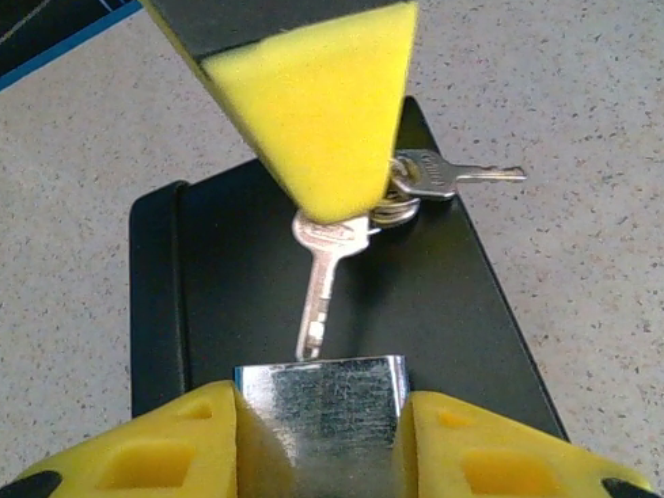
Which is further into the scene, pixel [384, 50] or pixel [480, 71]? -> pixel [480, 71]
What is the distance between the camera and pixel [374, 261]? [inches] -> 4.8
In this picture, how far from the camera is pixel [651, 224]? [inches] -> 10.6
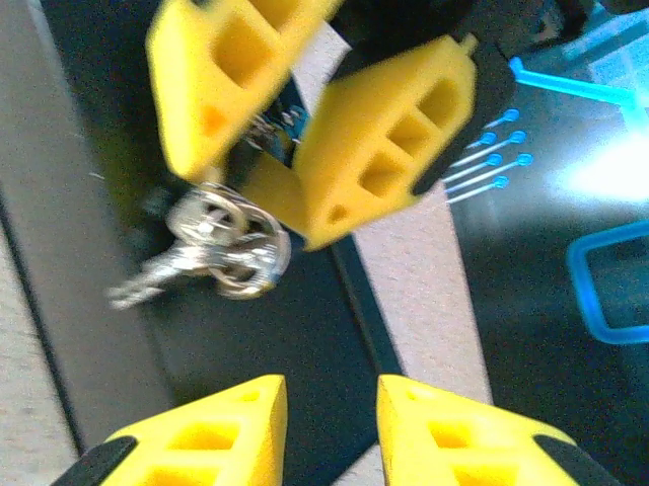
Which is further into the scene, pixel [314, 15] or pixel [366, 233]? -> pixel [366, 233]
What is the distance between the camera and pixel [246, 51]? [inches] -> 3.3
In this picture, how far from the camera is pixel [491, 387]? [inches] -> 21.7
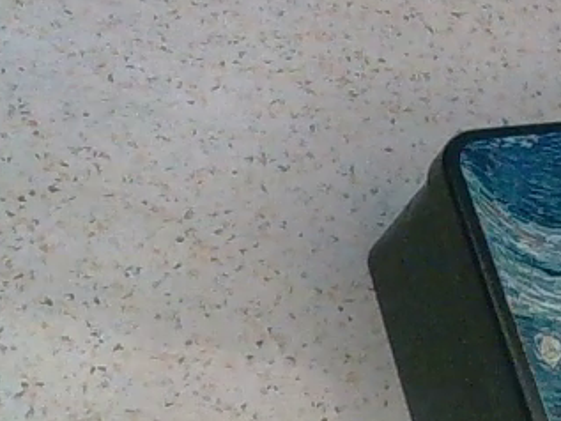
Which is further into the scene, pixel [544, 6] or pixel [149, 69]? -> pixel [544, 6]
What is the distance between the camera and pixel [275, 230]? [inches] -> 11.3
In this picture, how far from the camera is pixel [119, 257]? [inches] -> 10.6
